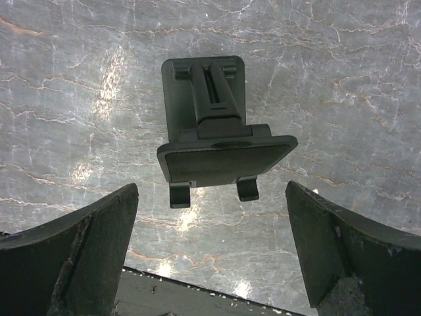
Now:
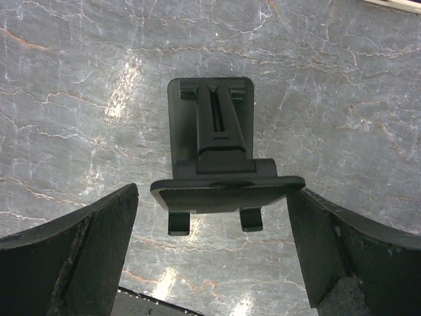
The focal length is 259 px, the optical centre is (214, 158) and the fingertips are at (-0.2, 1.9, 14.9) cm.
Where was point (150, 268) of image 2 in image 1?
[152, 246]
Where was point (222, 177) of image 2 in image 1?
[222, 140]
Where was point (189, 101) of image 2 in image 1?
[183, 80]
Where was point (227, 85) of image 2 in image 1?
[219, 63]
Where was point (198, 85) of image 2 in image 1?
[192, 63]
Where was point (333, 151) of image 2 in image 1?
[321, 124]
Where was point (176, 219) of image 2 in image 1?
[177, 193]
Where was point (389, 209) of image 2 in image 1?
[374, 178]
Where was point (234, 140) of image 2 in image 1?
[230, 110]
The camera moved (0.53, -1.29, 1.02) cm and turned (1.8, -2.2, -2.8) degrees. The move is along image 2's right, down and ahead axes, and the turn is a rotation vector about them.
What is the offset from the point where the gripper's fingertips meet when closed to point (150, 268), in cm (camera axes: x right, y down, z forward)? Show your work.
In image 1: (152, 246)
Lens distortion: small
Without the rotation = (152, 246) rotated by (-1.8, 2.2, 2.8) degrees = (157, 251)
Parallax in y = 251 - 268 = -17 px
Pixels from centre = 251 - 158 = 93 px
Depth = (focal length * move down - pixels from centre * move ahead) / parallax = (259 * (-1.29) - 93 * 1.02) / (-17) = (-334.11 - 94.86) / (-17) = -428.97 / (-17) = 25.2 cm
Right of the camera = (x - centre x) * depth / focal length = (150 - 214) * 25.2 / 259 = -6.2 cm
Down from the camera = (y - centre y) * depth / focal length = (268 - 158) * 25.2 / 259 = 10.7 cm
From the fingertips = (right, down, depth) - fingertips = (-6.2, 10.7, 25.2) - (-0.2, 1.9, 14.9) = (-6.0, 8.8, 10.3) cm
Would the fingertips close on that exact spot? no
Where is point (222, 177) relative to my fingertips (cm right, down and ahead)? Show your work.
In image 1: (222, 140)
Lens distortion: small
Without the rotation = (222, 140) rotated by (-1.8, 2.2, 2.8) degrees = (233, 149)
Parallax in y = 149 - 177 = -28 px
Pixels from centre = 149 - 158 = -9 px
Depth = (focal length * move down - pixels from centre * move ahead) / parallax = (259 * (-1.29) - (-9) * 1.02) / (-28) = (-334.11 - (-9.18)) / (-28) = -324.93 / (-28) = 11.6 cm
Right of the camera = (x - centre x) * depth / focal length = (222 - 214) * 11.6 / 259 = 0.4 cm
Down from the camera = (y - centre y) * depth / focal length = (177 - 158) * 11.6 / 259 = 0.9 cm
From the fingertips = (right, down, depth) - fingertips = (0.4, 0.9, 11.6) - (-0.2, 1.9, 14.9) = (0.6, -1.0, -3.3) cm
Would the fingertips close on that exact spot? no
